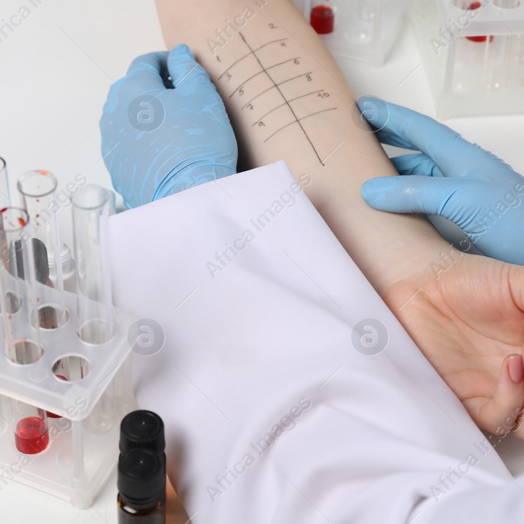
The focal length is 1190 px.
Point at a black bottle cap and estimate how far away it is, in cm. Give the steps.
Location: (140, 477)
Edges: (137, 449), (143, 504)
Span in pixels = sqrt((143 - 137)^2 + (504 - 449)^2) = 55 px
Real span ≈ 2.2 cm
Distance from the camera = focal length * real span / span in pixels = 1190 * 2.2 / 55 = 47.6 cm
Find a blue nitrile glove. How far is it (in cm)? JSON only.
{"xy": [511, 213], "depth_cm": 61.7}
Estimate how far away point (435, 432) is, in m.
0.501
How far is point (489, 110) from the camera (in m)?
0.730
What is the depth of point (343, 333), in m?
0.525
